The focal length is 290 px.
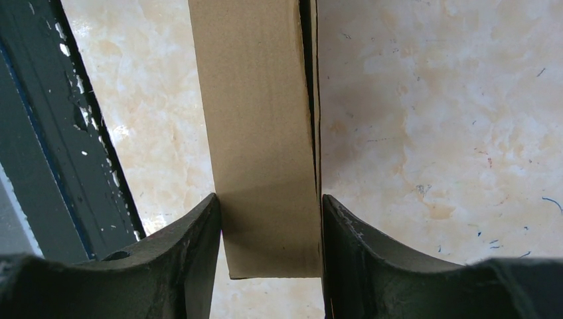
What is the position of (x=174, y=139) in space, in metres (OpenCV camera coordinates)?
(-0.098, -0.020, 0.262)

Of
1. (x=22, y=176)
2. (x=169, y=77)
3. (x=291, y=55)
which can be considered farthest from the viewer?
(x=22, y=176)

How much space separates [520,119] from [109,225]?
1.243 feet

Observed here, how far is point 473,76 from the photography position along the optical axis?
21.5cm

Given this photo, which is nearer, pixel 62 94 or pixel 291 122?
pixel 291 122

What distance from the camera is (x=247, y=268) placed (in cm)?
13.9

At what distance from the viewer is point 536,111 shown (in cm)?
21.4

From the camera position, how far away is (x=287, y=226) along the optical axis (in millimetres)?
131

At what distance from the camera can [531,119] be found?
0.216 metres

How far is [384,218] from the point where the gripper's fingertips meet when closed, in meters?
0.141

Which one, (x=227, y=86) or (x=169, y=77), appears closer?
(x=227, y=86)

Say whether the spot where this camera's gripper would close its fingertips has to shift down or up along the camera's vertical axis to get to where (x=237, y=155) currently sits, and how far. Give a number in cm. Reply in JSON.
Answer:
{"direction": "up", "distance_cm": 2.3}

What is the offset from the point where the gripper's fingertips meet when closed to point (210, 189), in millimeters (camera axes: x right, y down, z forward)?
(-63, 5, 119)

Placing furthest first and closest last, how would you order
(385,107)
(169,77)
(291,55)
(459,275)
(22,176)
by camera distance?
(22,176), (169,77), (385,107), (291,55), (459,275)

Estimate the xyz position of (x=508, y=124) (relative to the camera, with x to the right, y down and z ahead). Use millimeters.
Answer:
(175, -28, 219)

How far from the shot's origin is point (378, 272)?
0.070 m

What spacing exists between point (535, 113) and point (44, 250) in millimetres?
474

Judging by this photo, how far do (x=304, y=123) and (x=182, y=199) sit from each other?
0.633 ft

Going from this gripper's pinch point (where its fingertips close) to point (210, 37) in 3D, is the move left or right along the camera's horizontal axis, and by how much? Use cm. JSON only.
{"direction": "left", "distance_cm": 2.6}

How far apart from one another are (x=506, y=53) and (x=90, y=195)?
1.257 feet

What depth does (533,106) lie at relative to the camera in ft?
0.701

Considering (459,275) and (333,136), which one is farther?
(333,136)

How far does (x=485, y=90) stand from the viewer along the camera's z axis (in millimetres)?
216

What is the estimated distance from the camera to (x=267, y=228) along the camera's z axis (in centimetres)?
13.3

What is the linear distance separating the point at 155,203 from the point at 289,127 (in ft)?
0.688

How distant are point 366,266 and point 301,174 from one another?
5.4 centimetres

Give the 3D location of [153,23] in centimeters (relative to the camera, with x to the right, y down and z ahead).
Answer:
(-10.9, -11.7, 24.2)
